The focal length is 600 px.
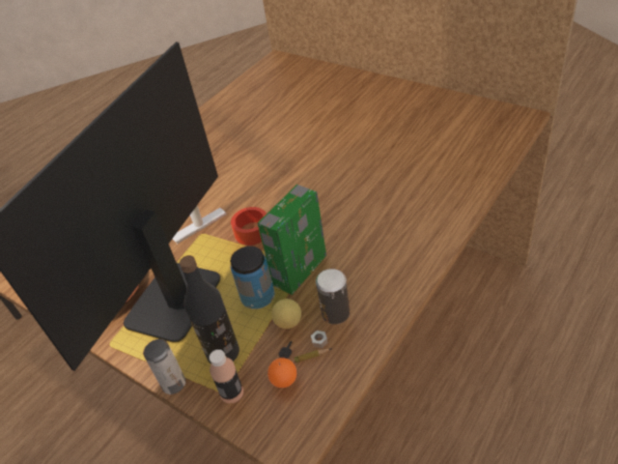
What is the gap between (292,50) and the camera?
2.282 metres

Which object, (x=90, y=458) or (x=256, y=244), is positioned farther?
(x=90, y=458)

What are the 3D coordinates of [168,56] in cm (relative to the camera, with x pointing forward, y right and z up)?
(126.6, -29.8, 37.1)

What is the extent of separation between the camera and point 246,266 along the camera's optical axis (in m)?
1.323

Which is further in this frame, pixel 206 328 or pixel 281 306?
pixel 281 306

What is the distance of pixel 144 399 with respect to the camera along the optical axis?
208.7 centimetres

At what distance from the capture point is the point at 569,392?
1.909 m

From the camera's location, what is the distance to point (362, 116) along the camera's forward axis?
1.932 m

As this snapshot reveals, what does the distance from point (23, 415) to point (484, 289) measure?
1.724 metres

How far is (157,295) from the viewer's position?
1.469 metres

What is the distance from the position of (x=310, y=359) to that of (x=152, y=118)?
61.3cm

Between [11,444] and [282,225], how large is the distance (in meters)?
1.410

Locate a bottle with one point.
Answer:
(208, 312)

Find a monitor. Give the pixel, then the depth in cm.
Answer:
(113, 217), 119.1 cm

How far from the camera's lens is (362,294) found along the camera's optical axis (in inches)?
55.42

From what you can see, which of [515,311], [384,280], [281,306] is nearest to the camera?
[281,306]

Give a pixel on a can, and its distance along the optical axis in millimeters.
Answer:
(333, 296), 1281 millimeters

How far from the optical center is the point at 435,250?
4.845 feet

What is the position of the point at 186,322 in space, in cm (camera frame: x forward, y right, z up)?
(139.7, -28.6, -21.1)

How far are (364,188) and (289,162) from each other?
0.266m
